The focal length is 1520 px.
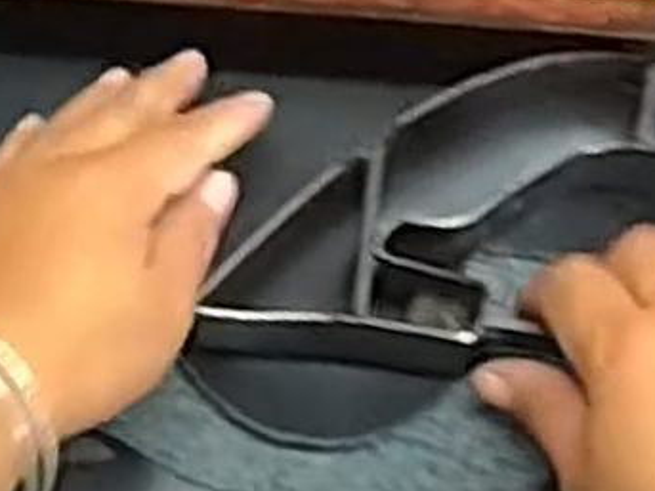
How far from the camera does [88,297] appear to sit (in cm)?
42.2

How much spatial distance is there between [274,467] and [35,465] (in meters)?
0.094

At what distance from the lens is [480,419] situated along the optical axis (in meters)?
0.492

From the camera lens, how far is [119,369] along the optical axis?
42.9cm

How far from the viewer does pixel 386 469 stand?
483 millimetres

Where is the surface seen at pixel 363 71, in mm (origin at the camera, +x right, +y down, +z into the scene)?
(13, -62, 548)

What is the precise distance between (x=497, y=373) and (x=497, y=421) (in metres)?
0.023

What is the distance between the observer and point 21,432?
1.331 feet

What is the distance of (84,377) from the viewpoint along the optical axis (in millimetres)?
420

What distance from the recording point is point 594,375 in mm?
424

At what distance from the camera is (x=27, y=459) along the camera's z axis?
16.02 inches

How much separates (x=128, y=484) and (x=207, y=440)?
0.028 meters

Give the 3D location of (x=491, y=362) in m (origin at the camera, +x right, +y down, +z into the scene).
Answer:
(0.051, 0.036, 0.478)

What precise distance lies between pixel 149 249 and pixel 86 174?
2.9cm

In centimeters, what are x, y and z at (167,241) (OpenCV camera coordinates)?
(-4.8, -0.1, 45.4)

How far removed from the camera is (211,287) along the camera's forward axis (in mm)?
477
